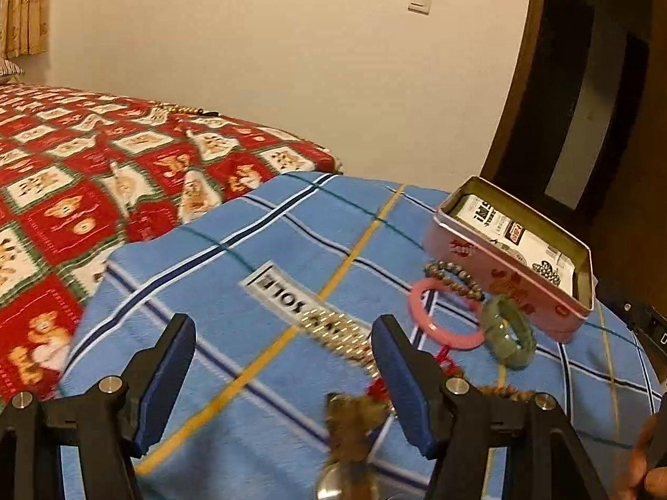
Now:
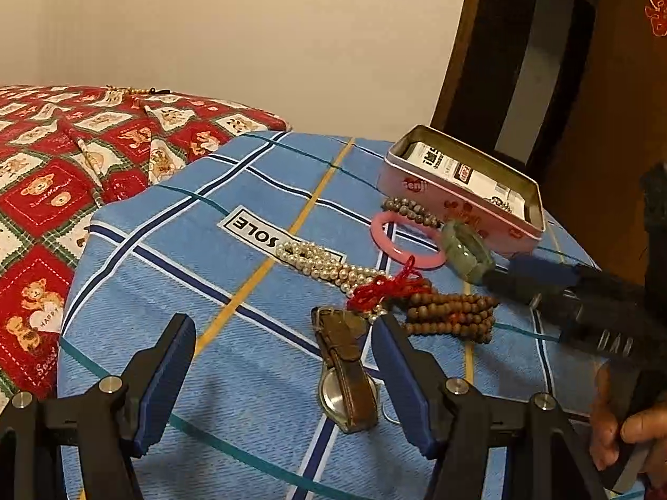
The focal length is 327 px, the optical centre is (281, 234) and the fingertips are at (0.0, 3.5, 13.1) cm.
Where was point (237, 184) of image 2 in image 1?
[270, 234]
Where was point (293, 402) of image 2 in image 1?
[286, 494]
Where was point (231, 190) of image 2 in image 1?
[262, 241]
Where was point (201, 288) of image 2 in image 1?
[210, 358]
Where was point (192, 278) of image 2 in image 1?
[201, 345]
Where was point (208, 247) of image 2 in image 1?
[225, 309]
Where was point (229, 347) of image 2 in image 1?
[229, 428]
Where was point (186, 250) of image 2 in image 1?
[201, 310]
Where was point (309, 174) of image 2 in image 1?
[351, 227]
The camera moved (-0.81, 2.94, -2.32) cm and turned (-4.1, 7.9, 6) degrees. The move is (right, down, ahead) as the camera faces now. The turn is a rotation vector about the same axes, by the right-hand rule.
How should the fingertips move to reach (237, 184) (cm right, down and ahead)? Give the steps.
Same point in image 1: (270, 234)
Lens distortion: small
With the camera's turn undone = (270, 234) rotated by (4.1, -7.9, -6) degrees = (223, 214)
Parallax in y = 214 - 184 = 30 px
Pixels from centre = 214 - 234 = -20 px
Depth = (focal length * move down - pixels from centre * move ahead) / parallax = (327 * 2.94 - (-20) * (-2.32)) / 30 = (961.38 - 46.4) / 30 = 914.98 / 30 = 30.5 cm
Right of the camera = (x - centre x) * depth / focal length = (237 - 281) * 30.5 / 327 = -4.1 cm
Down from the camera = (y - centre y) * depth / focal length = (184 - 234) * 30.5 / 327 = -4.7 cm
From the fingertips = (right, down, depth) - fingertips = (-4.1, -4.7, 30.5) - (0.0, 3.5, 13.1) = (-4.1, -8.2, 17.4) cm
Between the fingers? no
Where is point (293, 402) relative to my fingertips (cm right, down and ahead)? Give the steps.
Same point in image 1: (286, 494)
Lens distortion: too large to triangulate
Depth by eye ≈ 15.0 cm
Right of the camera ≈ 0.6 cm
Down from the camera ≈ 8.5 cm
From the fingertips = (right, down, depth) - fingertips = (0.6, 8.5, 15.0) - (0.0, 3.5, 13.1) = (0.6, 5.0, 1.9) cm
Between the fingers? no
